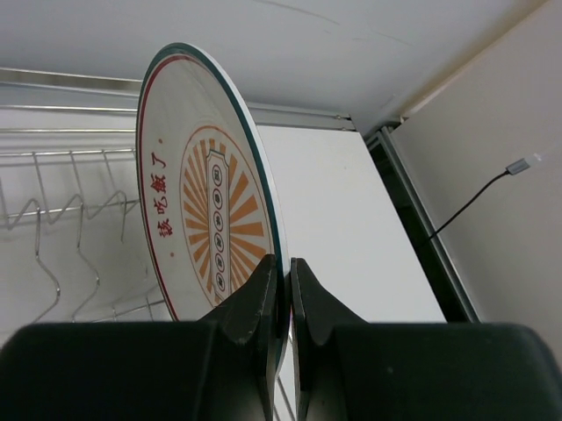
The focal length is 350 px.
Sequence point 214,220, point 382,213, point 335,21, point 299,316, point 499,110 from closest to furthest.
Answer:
point 299,316 < point 214,220 < point 335,21 < point 382,213 < point 499,110

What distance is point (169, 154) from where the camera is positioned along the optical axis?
0.238 meters

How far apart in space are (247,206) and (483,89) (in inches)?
27.96

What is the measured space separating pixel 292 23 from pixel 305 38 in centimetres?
4.0

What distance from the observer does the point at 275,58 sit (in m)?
0.532

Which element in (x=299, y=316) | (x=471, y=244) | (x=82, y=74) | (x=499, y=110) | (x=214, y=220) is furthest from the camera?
(x=471, y=244)

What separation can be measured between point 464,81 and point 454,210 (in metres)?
0.278

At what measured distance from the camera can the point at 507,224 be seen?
68.8 cm

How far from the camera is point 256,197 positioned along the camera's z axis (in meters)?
0.172

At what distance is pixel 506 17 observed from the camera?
2.097 feet

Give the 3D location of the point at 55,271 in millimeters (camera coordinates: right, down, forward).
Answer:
(-212, 52, 312)

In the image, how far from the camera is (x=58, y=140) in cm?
36.4

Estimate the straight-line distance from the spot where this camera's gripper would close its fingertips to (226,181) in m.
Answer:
0.067

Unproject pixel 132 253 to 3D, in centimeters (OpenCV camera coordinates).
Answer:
(-16.0, 4.0, 35.4)

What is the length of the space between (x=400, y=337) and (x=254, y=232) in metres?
0.152

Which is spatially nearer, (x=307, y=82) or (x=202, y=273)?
(x=202, y=273)

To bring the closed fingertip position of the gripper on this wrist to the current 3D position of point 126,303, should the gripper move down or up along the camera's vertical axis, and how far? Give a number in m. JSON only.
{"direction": "down", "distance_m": 0.065}

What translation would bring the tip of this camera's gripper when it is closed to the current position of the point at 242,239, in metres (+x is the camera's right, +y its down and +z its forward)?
(-0.022, -0.008, 0.043)

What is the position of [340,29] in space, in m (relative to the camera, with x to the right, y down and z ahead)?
(0.081, -0.284, 0.524)

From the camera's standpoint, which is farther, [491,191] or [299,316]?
[491,191]

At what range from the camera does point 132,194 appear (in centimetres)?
38.2

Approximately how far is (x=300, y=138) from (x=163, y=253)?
0.364 meters

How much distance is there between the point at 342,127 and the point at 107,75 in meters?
0.422

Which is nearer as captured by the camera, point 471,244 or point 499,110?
point 499,110

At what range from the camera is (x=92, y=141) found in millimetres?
384

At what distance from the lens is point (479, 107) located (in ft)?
2.320

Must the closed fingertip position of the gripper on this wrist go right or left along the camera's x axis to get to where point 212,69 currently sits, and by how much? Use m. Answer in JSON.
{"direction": "left", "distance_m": 0.031}
